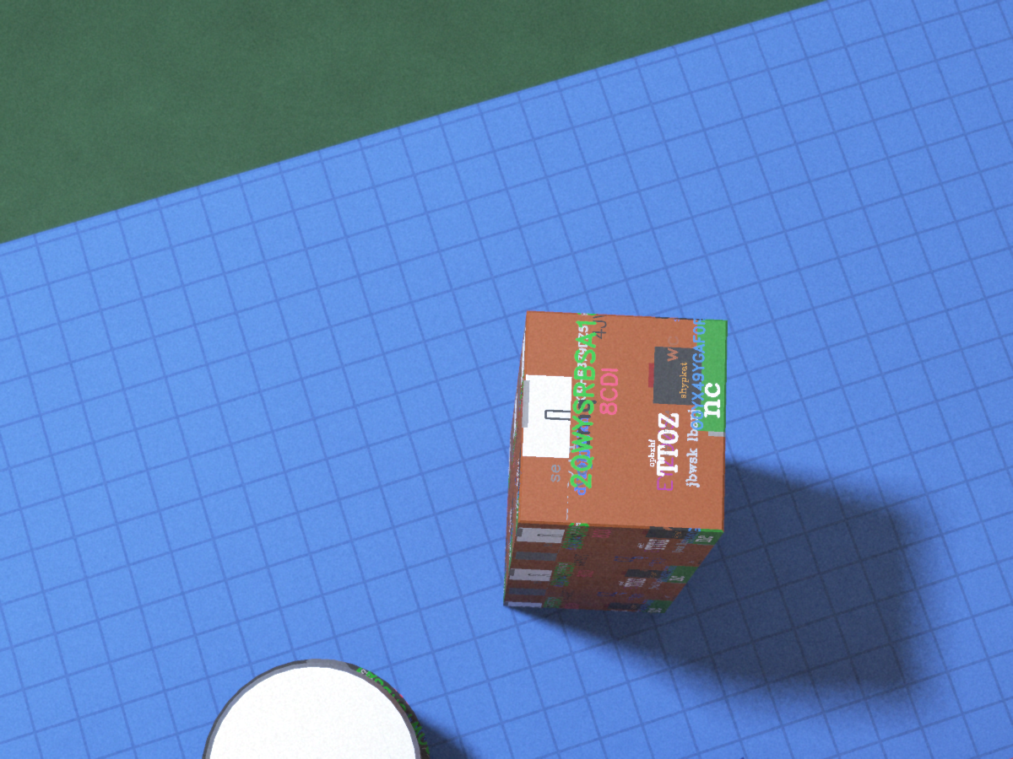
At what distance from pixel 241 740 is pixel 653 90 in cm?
35.6

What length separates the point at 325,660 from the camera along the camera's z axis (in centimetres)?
84.0

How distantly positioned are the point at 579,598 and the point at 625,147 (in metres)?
0.212

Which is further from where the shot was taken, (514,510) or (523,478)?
(514,510)

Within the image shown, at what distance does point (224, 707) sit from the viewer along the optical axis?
2.740ft

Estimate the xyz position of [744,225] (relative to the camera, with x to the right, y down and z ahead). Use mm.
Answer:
(106, -69, 968)

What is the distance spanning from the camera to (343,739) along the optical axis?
814 mm

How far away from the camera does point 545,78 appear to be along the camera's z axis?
187.4 centimetres

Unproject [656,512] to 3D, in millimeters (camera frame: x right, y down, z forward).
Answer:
(50, 44, 726)

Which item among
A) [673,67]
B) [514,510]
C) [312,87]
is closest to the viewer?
[514,510]

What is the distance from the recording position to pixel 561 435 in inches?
28.80

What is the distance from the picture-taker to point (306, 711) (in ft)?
2.679

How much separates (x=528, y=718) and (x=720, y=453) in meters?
0.226

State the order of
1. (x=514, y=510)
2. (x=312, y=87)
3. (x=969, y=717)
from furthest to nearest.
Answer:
(x=312, y=87) > (x=969, y=717) > (x=514, y=510)

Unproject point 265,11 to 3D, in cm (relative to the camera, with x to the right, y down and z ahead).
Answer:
(-20.9, -31.9, 188.2)

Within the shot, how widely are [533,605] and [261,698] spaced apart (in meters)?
0.148

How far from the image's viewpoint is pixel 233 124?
185.7cm

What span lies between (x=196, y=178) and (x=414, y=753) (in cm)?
110.1

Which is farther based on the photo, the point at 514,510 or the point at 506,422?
the point at 506,422

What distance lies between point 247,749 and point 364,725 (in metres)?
0.044

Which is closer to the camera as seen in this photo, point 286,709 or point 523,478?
point 523,478

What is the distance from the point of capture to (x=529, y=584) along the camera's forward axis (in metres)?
0.861

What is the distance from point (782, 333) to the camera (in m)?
0.956
